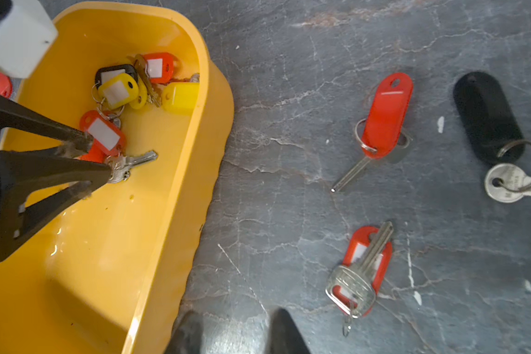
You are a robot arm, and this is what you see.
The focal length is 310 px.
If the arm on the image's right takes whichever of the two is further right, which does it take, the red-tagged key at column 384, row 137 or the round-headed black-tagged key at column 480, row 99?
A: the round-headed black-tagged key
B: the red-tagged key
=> A
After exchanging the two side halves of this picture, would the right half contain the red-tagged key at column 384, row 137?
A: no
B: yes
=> A
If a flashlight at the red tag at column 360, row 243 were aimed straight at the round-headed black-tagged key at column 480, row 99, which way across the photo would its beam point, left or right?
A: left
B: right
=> B
